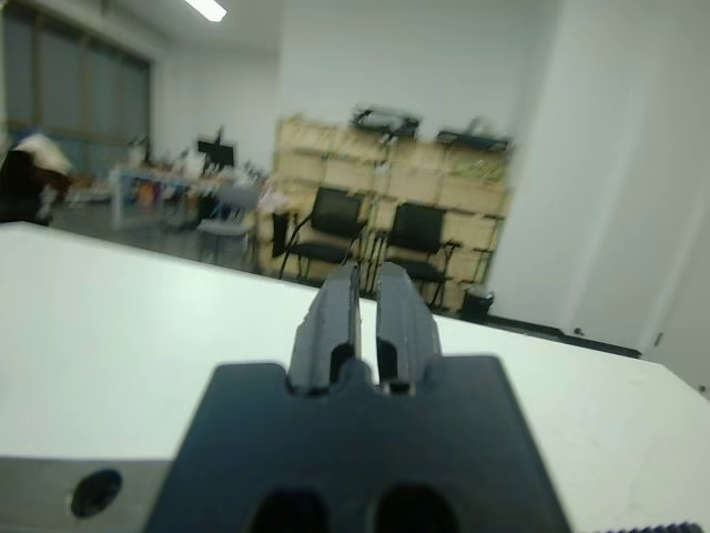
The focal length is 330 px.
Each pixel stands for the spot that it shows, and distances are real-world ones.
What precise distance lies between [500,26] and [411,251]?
2.02 m

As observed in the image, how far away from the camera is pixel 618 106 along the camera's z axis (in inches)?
91.10

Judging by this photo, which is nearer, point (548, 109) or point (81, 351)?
point (81, 351)

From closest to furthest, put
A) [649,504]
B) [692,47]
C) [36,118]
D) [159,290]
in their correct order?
[649,504], [159,290], [692,47], [36,118]

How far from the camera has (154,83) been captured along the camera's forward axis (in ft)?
14.88

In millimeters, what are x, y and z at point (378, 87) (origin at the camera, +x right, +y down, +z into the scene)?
(114, -1809, 3010)

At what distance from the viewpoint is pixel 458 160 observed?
285.0 centimetres

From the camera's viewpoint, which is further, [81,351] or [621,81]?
[621,81]

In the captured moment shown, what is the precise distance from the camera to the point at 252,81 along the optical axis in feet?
13.86

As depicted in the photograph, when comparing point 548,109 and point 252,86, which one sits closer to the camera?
point 548,109

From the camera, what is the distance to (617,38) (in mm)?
2222

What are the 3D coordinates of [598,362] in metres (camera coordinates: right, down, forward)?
(0.398, 0.133, 0.561)

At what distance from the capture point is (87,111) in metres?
4.08

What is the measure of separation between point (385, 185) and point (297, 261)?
106.6cm

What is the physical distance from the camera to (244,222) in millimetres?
3189

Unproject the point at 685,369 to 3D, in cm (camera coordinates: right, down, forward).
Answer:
(213.9, 56.6, 215.9)

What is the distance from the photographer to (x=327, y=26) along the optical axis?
2.98 meters

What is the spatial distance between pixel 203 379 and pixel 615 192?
3.00 m

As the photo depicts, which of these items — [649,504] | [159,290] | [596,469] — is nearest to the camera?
[649,504]

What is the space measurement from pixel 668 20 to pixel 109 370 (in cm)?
349.1

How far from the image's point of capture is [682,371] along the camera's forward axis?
2165mm

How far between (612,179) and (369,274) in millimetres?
1979

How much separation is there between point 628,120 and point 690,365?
1.74 meters
